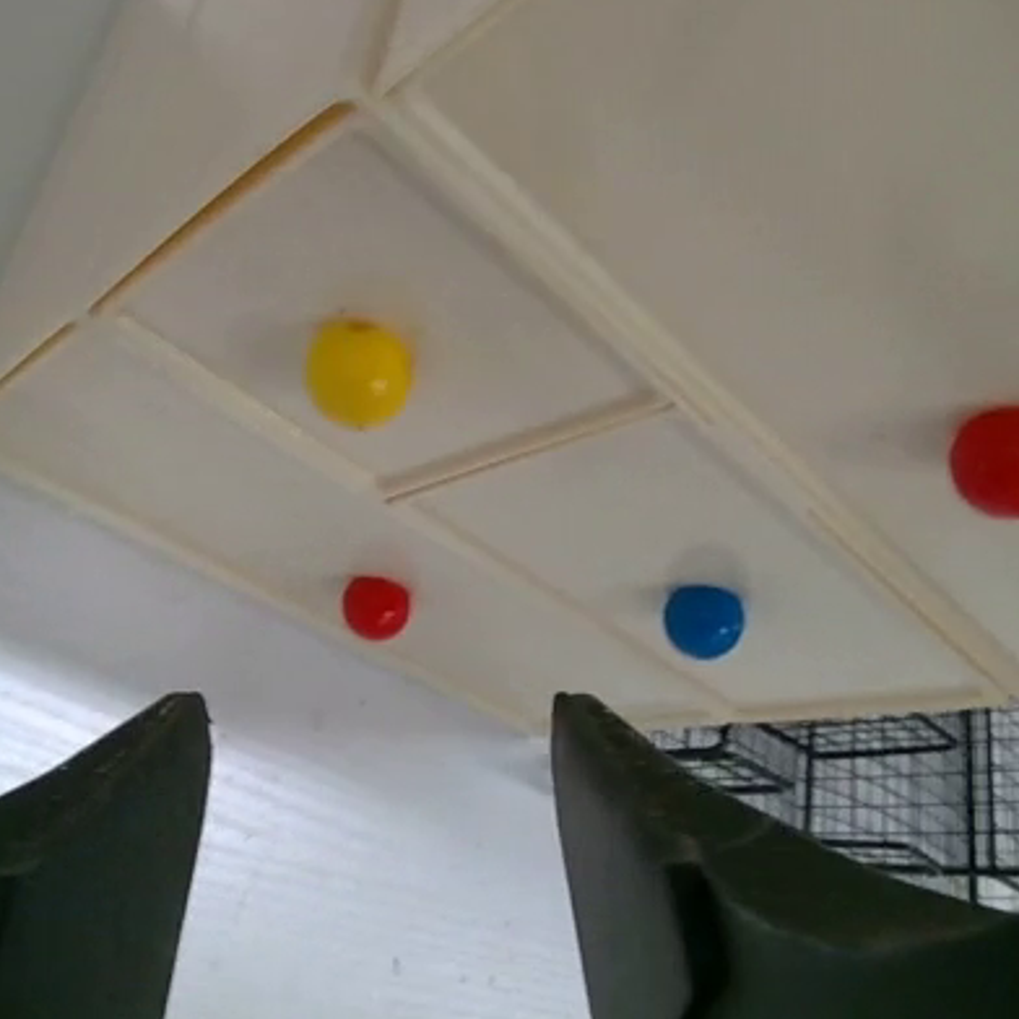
1. If the blue knob located at (703, 614) were turned to face toward the yellow knob located at (357, 360), which way would it face in the image, left or right?
left
2. If a scanner moves across this frame left to right, which of the yellow knob located at (357, 360) or the blue knob located at (703, 614) gets scanned earlier?
the yellow knob
3. One statement says the red knob located at (1015, 456) is right of the image centre; another says it is left. Which should be rejected, the second or the first?
the second
